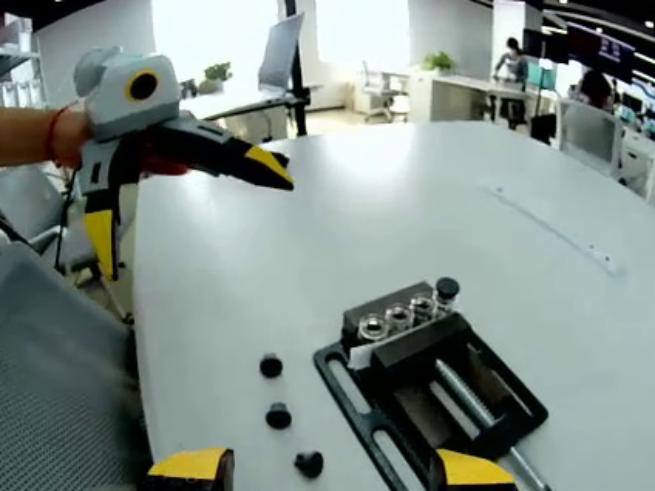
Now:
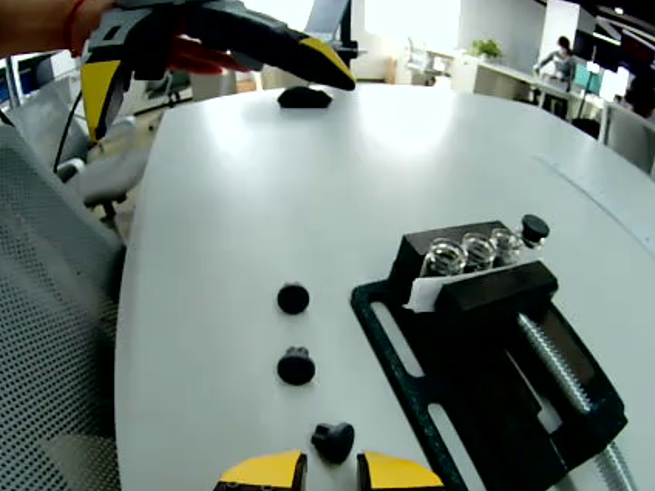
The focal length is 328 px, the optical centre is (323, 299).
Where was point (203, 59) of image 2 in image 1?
[171, 167]
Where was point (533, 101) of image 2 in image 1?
[491, 106]
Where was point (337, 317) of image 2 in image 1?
[304, 375]
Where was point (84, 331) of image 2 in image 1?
[109, 401]
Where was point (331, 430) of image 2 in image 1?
[305, 456]
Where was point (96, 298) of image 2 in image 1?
[116, 374]
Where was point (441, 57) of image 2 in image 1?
[396, 77]
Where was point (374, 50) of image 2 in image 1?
[331, 79]
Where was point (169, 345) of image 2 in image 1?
[184, 410]
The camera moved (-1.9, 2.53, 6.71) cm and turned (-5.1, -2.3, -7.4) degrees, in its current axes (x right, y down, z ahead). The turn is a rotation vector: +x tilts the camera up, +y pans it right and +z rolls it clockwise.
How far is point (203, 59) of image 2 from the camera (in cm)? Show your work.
Same point in image 1: (171, 167)
Lens distortion: too large to triangulate
Estimated depth ≈ 19.8 cm
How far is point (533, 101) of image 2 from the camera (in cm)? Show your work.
Same point in image 1: (491, 106)
Lens distortion: too large to triangulate
Estimated depth ≈ 292.8 cm
